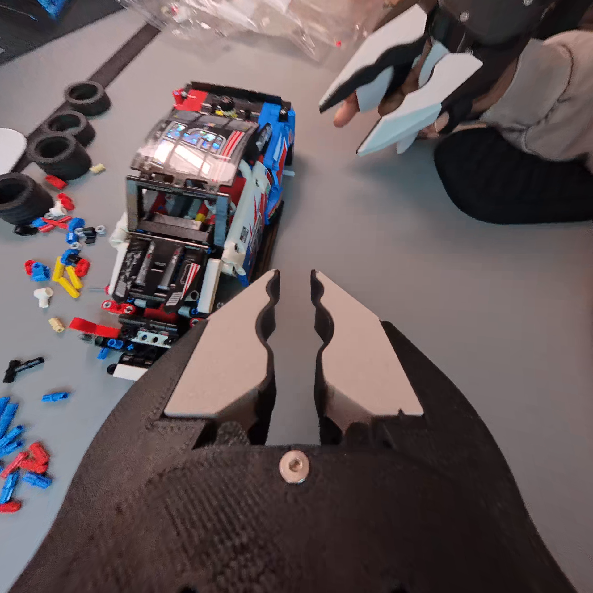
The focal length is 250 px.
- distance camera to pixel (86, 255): 220 mm
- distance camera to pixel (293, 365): 195 mm
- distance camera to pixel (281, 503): 45 mm
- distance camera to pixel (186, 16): 345 mm
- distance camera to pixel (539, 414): 190 mm
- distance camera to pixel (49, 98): 294 mm
